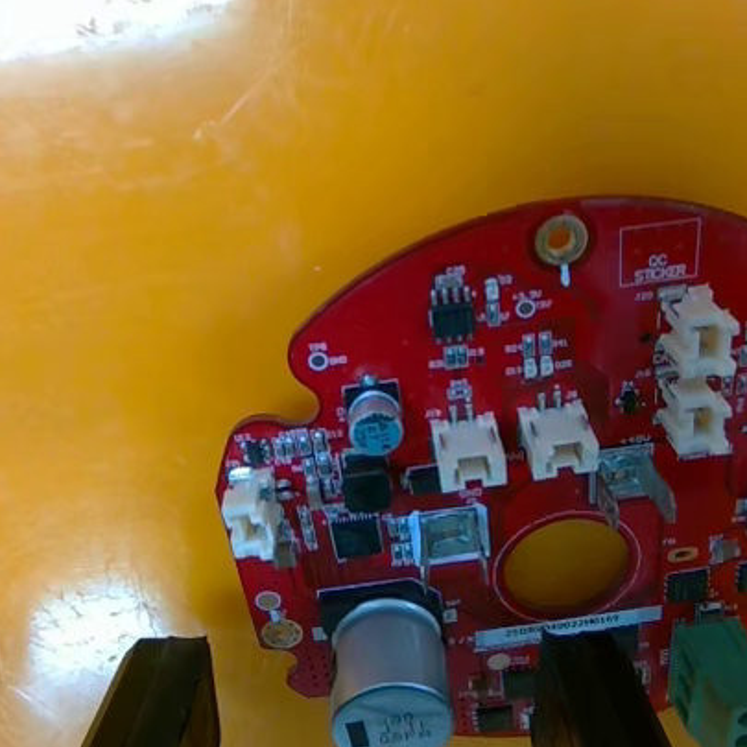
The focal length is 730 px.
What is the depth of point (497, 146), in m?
0.092
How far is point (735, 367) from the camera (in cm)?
9.1
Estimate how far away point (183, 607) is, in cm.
11.0
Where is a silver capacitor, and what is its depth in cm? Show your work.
Location: (393, 694)
Opposite edges: (333, 686), (447, 678)
Apparent size = √((447 - 333)² + (686 - 678)²) = 114 px
Physical size ≈ 1.5 cm
Distance from the camera = focal length · physical size / apparent size = 730 · 1.5 / 114 = 9.6 cm
